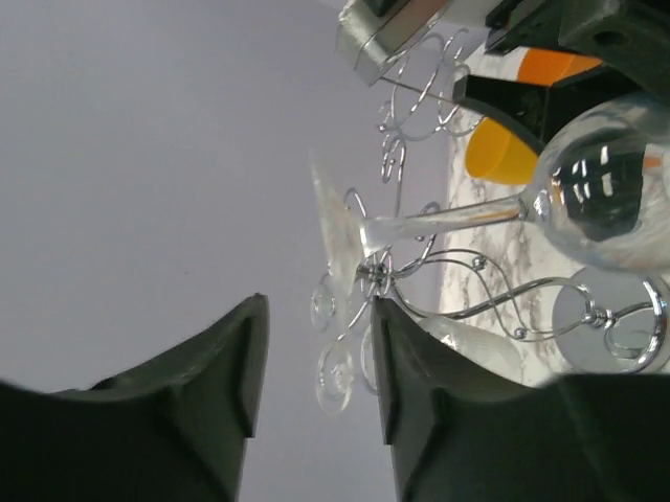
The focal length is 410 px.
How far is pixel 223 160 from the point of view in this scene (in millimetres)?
749

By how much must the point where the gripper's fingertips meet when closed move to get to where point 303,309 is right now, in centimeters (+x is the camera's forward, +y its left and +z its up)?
(60.6, 5.8, -7.8)

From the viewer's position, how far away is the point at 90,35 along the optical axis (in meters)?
0.71

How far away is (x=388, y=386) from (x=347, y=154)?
2.525 feet

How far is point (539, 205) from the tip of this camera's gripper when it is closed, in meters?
0.10

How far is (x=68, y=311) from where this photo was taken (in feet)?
2.04

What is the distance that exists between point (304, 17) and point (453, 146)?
0.43m

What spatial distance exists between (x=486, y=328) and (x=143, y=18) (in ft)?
2.72

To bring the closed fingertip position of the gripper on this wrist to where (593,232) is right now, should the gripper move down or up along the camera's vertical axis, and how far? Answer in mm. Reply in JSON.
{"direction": "up", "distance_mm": 27}

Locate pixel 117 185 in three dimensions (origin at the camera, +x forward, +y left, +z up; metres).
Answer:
(0.679, 0.368, 0.118)

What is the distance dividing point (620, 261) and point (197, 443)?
152 mm

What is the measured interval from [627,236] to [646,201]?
0.043 ft

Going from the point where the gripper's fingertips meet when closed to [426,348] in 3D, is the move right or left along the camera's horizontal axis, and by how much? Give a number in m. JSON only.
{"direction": "right", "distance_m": 0.027}

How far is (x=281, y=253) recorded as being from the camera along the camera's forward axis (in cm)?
75.8

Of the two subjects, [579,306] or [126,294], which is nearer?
[579,306]

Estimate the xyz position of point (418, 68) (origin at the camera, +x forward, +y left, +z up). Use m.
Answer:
(0.957, -0.187, 0.440)

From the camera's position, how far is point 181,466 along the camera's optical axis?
7.1 centimetres

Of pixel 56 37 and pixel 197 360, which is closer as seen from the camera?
pixel 197 360

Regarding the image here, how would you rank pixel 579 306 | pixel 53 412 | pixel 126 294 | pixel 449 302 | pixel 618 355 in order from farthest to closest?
pixel 449 302, pixel 126 294, pixel 579 306, pixel 618 355, pixel 53 412

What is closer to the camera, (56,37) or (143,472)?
(143,472)

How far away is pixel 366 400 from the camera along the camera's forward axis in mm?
767

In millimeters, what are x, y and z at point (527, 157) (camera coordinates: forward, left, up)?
(505, -234, 122)

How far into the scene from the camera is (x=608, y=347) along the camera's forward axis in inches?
18.79

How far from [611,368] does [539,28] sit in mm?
466

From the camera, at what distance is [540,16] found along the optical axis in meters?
0.13

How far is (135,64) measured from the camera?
2.377 feet

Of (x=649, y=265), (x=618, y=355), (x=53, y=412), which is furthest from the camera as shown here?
(x=618, y=355)
